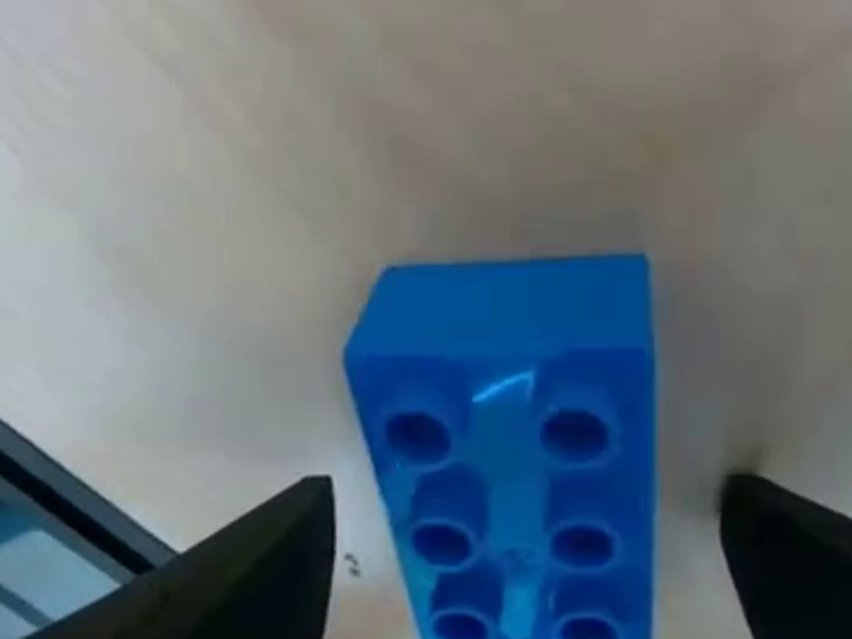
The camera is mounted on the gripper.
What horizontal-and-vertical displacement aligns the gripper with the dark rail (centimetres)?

7.1 left; 0.4 up

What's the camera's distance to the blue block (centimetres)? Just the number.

8.1

